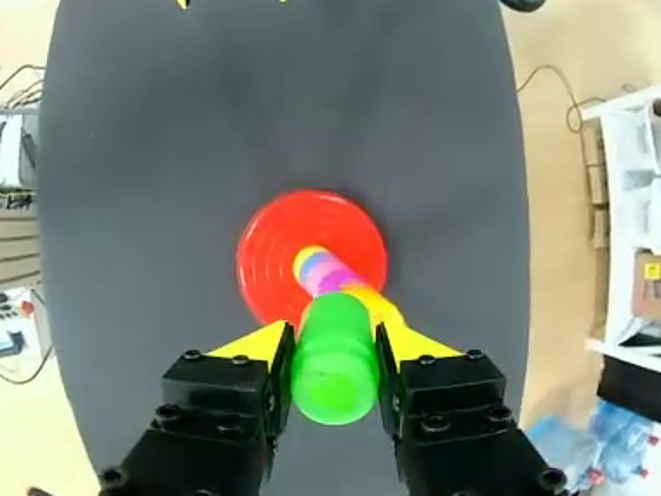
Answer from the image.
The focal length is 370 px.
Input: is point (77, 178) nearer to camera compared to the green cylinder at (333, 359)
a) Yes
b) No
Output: b
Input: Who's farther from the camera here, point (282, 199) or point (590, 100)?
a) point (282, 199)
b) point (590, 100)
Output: b
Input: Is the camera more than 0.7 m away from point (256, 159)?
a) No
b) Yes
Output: a
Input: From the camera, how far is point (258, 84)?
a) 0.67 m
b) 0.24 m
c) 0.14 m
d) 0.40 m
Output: d
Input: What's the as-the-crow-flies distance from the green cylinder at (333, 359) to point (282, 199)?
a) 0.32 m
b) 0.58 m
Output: a
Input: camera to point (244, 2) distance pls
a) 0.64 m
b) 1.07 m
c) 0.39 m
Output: c
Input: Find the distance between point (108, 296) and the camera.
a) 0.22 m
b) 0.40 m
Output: b
